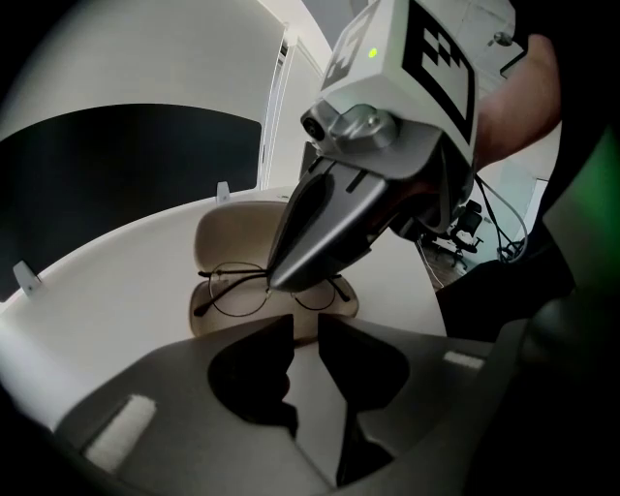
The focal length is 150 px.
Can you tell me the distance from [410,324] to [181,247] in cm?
36.9

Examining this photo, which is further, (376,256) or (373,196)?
(376,256)

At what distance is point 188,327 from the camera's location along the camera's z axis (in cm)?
11.0

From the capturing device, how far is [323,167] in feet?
0.383

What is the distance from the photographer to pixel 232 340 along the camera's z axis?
0.043 m

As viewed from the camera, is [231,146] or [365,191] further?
[231,146]

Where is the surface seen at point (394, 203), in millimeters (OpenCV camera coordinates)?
(46, -23, 71)

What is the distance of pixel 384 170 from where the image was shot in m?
0.062

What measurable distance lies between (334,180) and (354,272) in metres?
0.179

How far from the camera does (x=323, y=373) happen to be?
0.108 metres

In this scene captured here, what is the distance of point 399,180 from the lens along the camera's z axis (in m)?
0.056

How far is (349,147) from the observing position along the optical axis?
8.5 centimetres

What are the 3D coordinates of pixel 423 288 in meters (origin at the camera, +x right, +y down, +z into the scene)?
(0.218, 0.080, 0.230)

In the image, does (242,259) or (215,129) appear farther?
(215,129)

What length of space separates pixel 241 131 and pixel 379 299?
0.549 metres

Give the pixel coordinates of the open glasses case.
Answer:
(225, 230)

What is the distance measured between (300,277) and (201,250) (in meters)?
0.114

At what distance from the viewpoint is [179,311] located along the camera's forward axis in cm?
12.0
